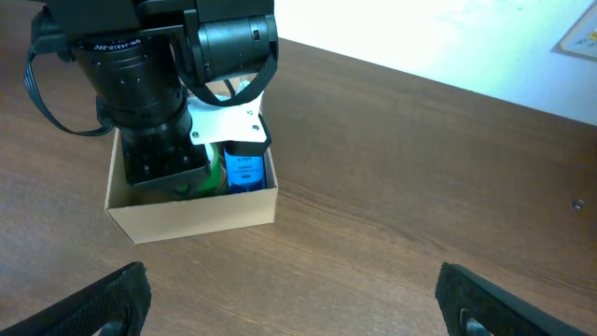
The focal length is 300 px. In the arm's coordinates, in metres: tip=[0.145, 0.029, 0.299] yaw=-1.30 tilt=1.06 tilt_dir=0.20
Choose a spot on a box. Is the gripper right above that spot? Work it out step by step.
Box: at (160, 220)
Spot straight below the gripper: below the image
Offset right in the image: about -0.136 m
Offset up in the image: about 0.134 m
Image right, in the arm's axes = (cos(yaw), sin(yaw)) = (cos(-1.30), sin(-1.30)) = (0.267, -0.964)
Image up, in the arm's axes = (-sin(yaw), cos(yaw)) = (0.964, 0.267)
Move = offset right * image right + offset up * image up = -0.136 * (0.267, -0.964) + 0.134 * (0.964, 0.267) = (0.093, 0.167) m
Goal = tip + move = (0.145, 0.029) + (0.093, 0.167) = (0.238, 0.196) m
Distance to move = sqrt(0.093^2 + 0.167^2) = 0.191 m
Lined up (within 0.02 m)? 0.191 >= 0.02, so no
